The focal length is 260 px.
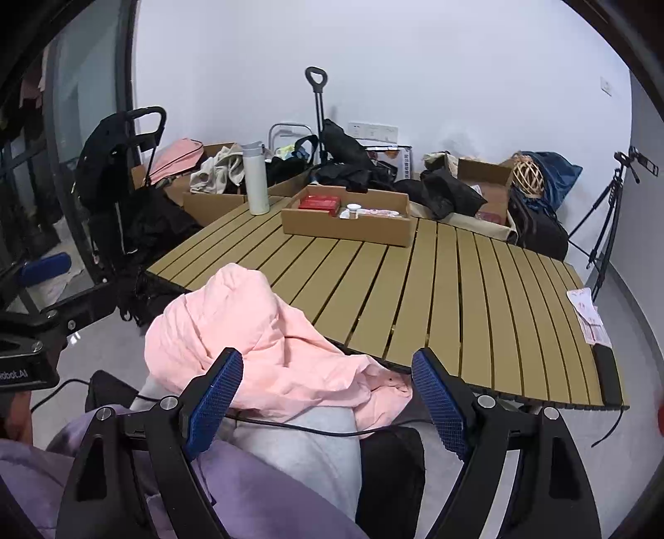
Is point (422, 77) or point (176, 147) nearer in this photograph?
point (422, 77)

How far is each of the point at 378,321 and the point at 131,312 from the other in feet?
3.298

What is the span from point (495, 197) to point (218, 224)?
3.071 feet

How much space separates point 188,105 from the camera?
1.300 m

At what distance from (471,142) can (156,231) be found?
1.391 m

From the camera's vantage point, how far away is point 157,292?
2.542 feet

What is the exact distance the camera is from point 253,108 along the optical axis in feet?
3.983

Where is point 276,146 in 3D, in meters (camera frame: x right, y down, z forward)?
(-0.298, -0.783, 1.317)

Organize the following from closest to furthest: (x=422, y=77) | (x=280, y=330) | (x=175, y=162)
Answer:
(x=280, y=330), (x=422, y=77), (x=175, y=162)

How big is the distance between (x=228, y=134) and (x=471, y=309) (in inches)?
64.96

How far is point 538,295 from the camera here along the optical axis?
1.444 feet

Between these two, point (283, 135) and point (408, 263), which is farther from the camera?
point (283, 135)

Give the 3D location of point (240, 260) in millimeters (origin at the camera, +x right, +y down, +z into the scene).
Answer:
(-194, -48, 547)

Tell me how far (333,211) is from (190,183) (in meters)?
0.703

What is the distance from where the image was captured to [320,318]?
15.91 inches

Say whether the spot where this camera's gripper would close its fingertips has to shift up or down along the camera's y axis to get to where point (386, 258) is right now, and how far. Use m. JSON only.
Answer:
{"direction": "up", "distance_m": 0.088}

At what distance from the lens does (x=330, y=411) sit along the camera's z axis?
274mm

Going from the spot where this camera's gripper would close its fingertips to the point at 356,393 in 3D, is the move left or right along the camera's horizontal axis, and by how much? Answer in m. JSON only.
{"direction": "right", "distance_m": 0.036}

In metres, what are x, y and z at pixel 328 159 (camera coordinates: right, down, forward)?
(0.002, -0.548, 1.054)

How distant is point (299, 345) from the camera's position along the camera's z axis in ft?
1.094

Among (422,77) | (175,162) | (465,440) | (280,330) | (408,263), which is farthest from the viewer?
(175,162)

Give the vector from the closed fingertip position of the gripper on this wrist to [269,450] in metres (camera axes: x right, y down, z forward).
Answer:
(-0.064, 0.144, 0.096)

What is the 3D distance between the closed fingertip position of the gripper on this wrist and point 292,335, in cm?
22.0

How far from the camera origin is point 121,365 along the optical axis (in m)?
0.816

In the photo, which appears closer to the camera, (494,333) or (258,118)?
(494,333)

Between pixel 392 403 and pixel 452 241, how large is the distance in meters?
0.463

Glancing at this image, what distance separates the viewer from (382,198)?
0.718m
